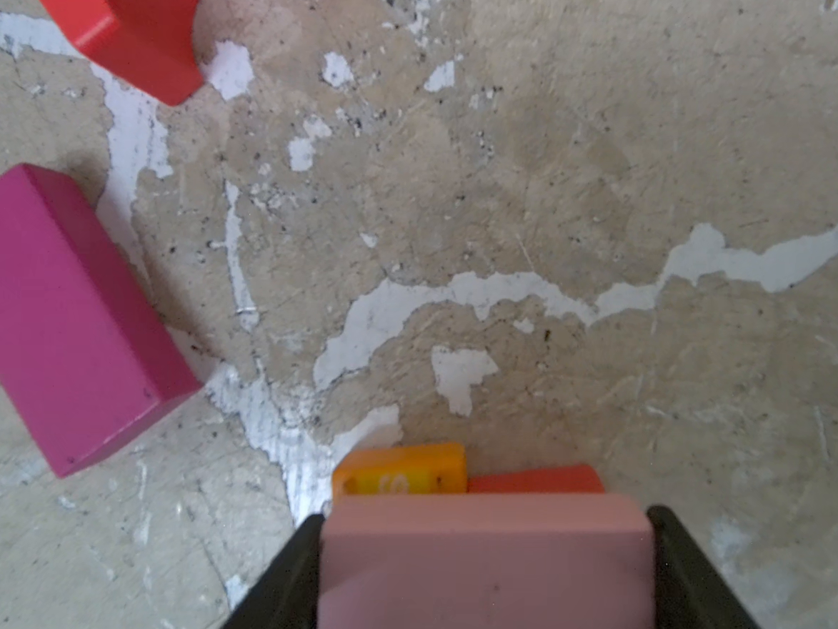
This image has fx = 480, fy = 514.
Query: To push the orange block near (401, 472) toward the red block near (534, 479), should I put my hand on the left or right side of the orange block near (401, 472), as seen from the camera?
Result: left
Query: Would moving the orange block near (401, 472) rightward in the camera view bring it horizontally closer to the red block near (534, 479)?
Result: yes
